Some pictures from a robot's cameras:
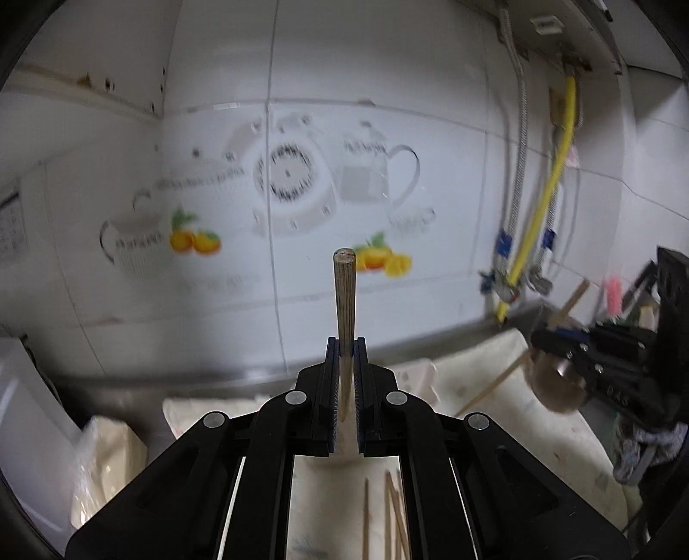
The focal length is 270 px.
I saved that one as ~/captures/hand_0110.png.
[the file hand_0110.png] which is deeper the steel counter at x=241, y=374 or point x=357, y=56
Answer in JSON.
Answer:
{"answer": "steel counter at x=241, y=374"}
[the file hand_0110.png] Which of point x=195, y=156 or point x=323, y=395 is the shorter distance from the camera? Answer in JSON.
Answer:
{"answer": "point x=323, y=395"}
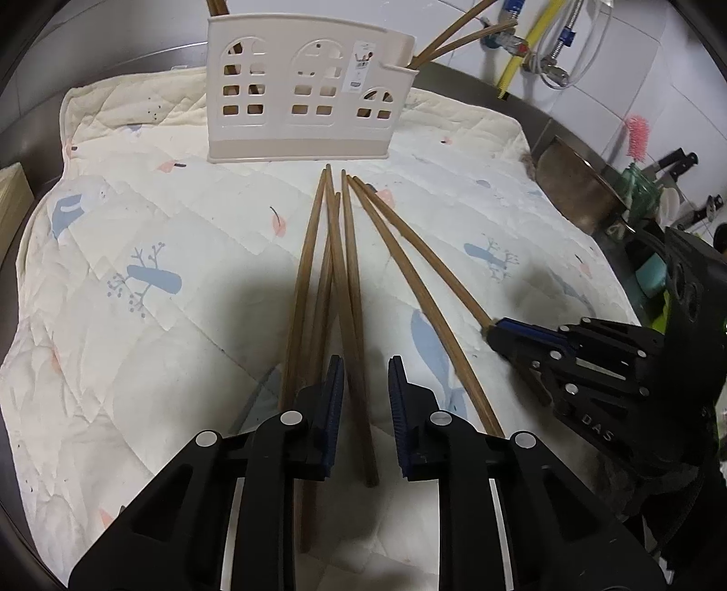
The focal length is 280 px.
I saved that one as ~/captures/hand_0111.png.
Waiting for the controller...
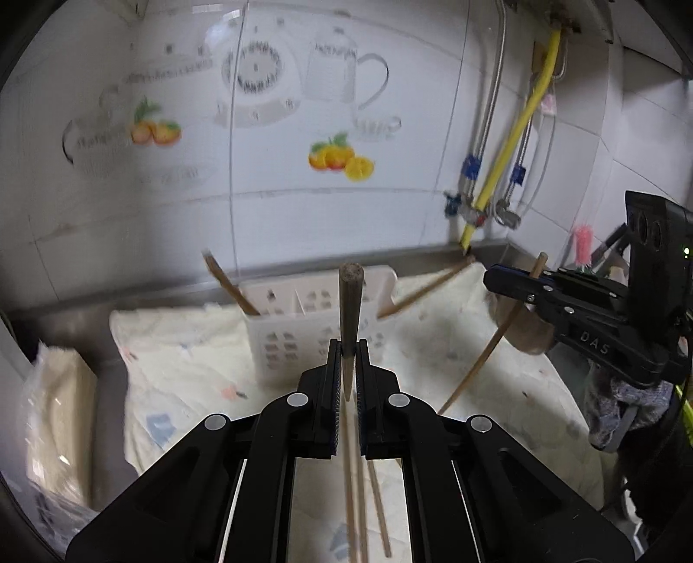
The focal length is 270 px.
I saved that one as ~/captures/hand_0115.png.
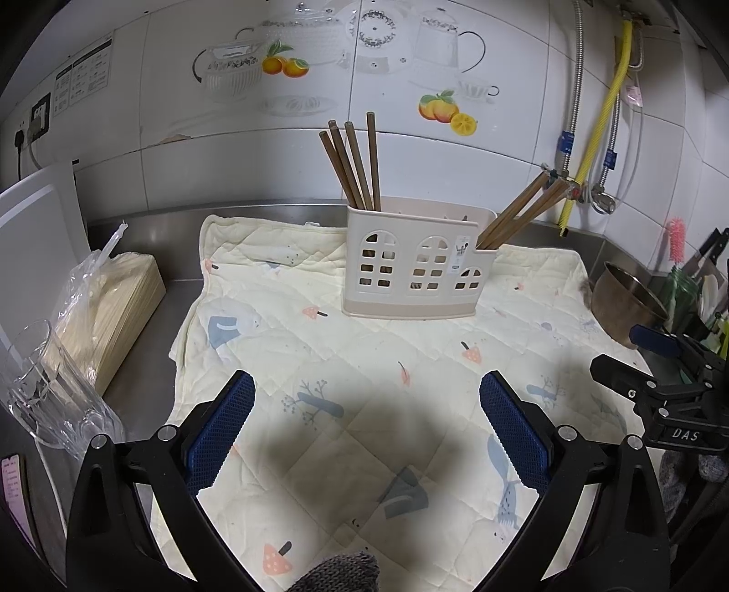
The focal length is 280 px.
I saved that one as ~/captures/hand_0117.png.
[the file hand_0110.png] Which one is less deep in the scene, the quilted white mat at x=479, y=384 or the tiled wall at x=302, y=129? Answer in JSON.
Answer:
{"answer": "tiled wall"}
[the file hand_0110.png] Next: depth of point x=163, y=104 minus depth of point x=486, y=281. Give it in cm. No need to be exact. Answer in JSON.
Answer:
{"answer_cm": -26}
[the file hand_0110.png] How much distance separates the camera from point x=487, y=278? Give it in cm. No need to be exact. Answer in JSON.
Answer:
{"answer_cm": 45}
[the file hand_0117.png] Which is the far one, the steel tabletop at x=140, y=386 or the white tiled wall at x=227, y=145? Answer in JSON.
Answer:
{"answer": "white tiled wall"}
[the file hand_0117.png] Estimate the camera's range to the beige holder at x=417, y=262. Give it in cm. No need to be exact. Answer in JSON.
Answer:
{"answer_cm": 32}
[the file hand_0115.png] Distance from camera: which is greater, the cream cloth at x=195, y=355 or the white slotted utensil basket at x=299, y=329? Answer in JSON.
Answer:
{"answer": "cream cloth"}
